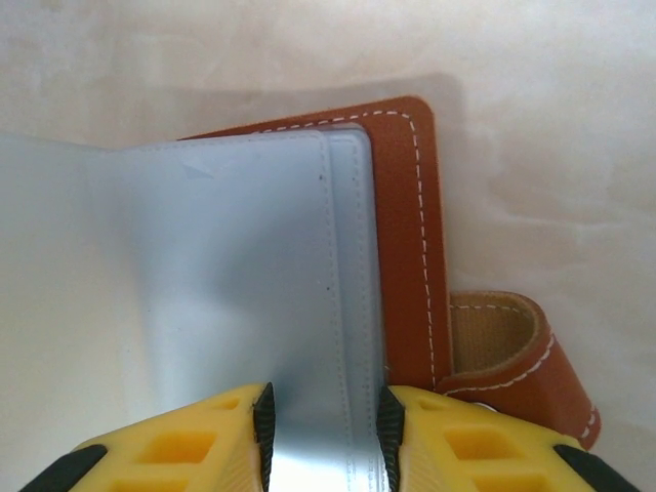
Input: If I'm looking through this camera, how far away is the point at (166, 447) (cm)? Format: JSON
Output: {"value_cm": 7}
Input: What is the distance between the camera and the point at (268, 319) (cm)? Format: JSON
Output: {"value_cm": 9}
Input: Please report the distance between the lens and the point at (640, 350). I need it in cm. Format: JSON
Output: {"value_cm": 7}
